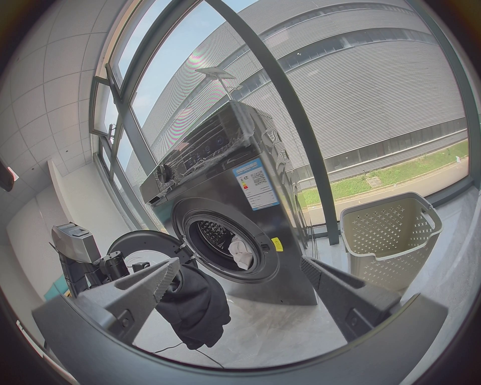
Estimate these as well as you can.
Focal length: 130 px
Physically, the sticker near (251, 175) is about 11 cm in length.
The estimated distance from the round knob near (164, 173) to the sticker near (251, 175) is 27 cm.
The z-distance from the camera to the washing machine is 30 cm.
